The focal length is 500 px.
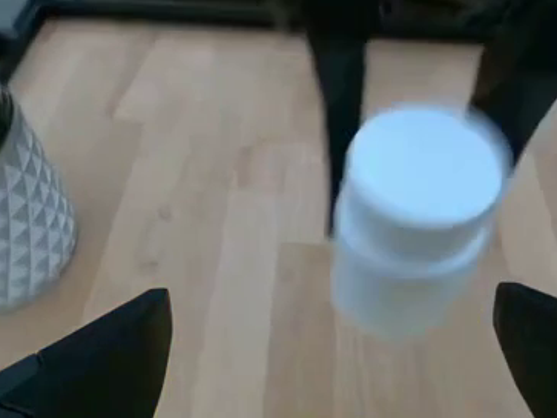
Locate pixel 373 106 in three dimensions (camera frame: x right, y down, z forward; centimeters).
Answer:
(9.8, -10.5, 51.4)

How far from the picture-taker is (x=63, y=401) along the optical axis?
0.065 metres

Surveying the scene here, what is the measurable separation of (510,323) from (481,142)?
0.135 ft

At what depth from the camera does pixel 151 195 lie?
442mm

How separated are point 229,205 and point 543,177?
0.292m

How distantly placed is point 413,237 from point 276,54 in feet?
1.609

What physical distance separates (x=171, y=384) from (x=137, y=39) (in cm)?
40.4

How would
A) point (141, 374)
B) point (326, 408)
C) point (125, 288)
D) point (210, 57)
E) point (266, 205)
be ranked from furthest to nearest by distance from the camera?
point (210, 57) → point (266, 205) → point (125, 288) → point (326, 408) → point (141, 374)

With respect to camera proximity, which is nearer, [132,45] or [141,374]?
[141,374]

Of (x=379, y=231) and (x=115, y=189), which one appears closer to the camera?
(x=379, y=231)

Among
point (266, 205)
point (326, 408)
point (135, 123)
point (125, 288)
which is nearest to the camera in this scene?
point (326, 408)

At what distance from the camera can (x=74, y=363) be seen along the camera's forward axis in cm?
7.1

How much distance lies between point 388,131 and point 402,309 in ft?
0.172

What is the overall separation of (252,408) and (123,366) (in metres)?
0.276

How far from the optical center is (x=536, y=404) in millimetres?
91

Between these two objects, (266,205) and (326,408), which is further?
(266,205)

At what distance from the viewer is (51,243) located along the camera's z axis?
36.7cm

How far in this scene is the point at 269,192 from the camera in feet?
1.462

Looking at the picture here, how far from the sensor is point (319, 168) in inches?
18.22

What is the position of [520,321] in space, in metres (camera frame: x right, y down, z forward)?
(0.047, 0.022, 0.095)

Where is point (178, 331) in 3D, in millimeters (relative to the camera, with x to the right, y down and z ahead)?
(-74, 90, 367)

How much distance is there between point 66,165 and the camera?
0.462 m

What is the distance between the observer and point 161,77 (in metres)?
0.536
